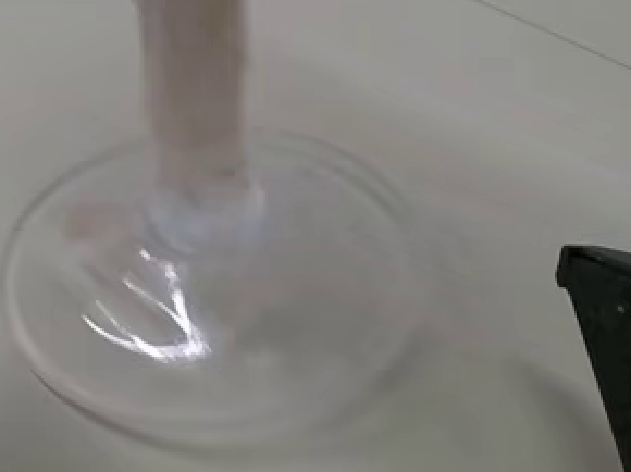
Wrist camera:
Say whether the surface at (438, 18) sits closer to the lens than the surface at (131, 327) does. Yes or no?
No
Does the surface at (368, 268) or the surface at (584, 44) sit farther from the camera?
surface at (584, 44)
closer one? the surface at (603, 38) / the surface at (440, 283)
surface at (440, 283)
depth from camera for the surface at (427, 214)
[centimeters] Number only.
15
